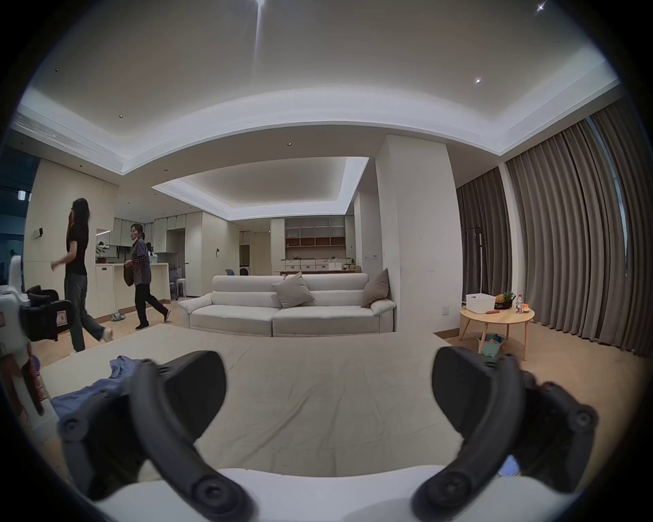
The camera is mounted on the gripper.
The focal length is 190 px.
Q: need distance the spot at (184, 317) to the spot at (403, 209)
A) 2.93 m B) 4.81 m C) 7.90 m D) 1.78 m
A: A) 2.93 m
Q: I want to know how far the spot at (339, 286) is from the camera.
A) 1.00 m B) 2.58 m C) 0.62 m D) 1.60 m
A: B) 2.58 m
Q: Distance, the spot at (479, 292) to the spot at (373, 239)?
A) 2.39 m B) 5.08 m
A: A) 2.39 m
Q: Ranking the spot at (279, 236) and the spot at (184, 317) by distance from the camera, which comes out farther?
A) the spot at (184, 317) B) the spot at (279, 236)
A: B) the spot at (279, 236)
